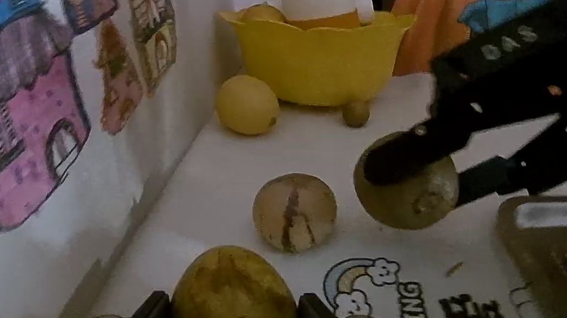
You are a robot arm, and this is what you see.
> Which of the lemon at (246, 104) or the mottled yellow-green oval fruit at (234, 308) survives longer if the picture is cropped downward from its top?
the mottled yellow-green oval fruit
> Would the mottled yellow-green oval fruit at (234, 308) lead if the mottled yellow-green oval fruit at (234, 308) and the lemon got reeled in toward the camera together?
yes
> Starting at the camera, which would the arm touch after the shorter straight move, the mottled yellow-green oval fruit at (234, 308) or the lemon?
the mottled yellow-green oval fruit
